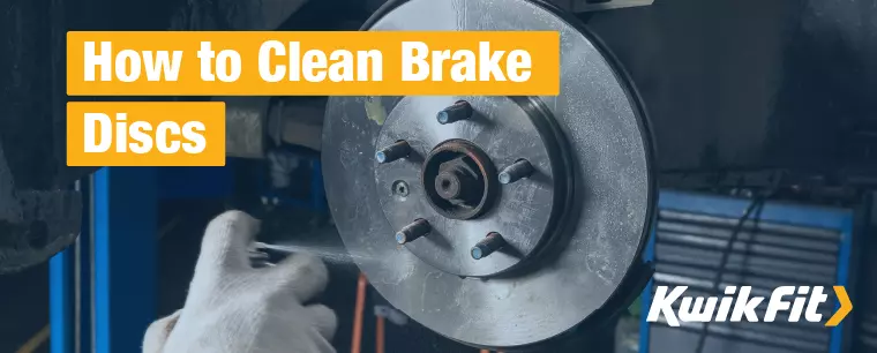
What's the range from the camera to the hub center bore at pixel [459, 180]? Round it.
Approximately 40 in.
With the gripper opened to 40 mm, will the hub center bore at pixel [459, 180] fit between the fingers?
no
